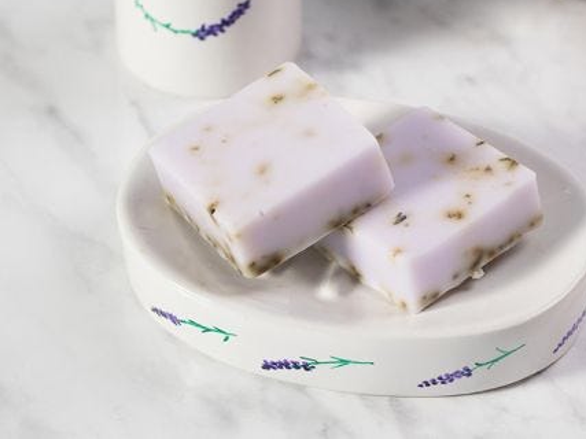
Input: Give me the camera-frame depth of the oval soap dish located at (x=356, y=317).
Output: 30.4 inches
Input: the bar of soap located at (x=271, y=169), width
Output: 2.0 inches
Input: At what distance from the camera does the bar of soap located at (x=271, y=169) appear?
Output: 30.5 inches
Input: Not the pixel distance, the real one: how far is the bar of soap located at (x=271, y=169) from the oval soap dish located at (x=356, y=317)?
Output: 1.9 inches
